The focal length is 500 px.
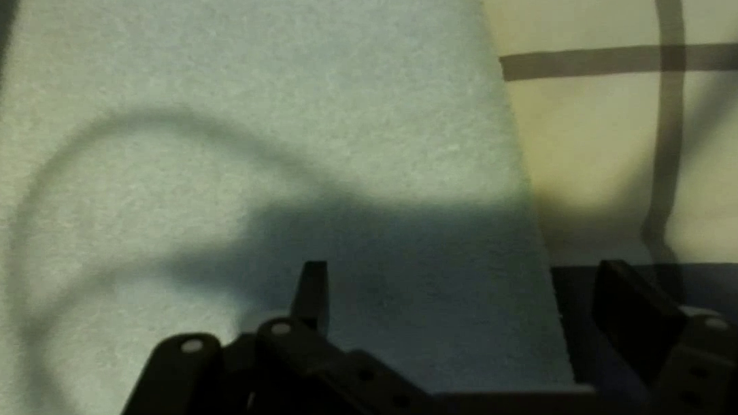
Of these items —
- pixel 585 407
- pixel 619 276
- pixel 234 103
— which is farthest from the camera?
pixel 234 103

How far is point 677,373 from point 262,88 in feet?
0.48

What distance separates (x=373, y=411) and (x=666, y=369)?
56 millimetres

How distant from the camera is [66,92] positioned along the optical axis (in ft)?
0.60

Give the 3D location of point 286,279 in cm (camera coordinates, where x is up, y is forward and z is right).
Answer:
(-2.5, 17.3, -2.9)

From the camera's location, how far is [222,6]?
0.584ft

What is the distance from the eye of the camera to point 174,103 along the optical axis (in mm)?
178

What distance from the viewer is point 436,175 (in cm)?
16.9

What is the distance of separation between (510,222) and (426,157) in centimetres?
3.6

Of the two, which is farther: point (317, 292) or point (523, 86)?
point (523, 86)

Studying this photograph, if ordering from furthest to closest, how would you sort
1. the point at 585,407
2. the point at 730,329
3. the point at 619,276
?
1. the point at 619,276
2. the point at 730,329
3. the point at 585,407

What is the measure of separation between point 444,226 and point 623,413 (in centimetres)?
8.7

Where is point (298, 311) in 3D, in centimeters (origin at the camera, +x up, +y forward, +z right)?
(-2.6, 12.5, -1.8)

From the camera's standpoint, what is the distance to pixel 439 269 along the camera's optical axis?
168mm

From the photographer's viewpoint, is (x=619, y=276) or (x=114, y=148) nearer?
(x=619, y=276)

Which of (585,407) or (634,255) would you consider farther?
(634,255)

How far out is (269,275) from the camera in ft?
0.57

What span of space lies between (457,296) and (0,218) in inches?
6.62

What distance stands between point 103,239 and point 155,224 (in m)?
0.02

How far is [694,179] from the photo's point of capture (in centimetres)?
17.8

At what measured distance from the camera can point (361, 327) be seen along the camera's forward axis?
17.0cm

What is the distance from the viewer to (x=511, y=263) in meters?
0.17

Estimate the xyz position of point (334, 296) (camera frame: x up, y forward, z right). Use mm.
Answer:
(-31, 171, -12)
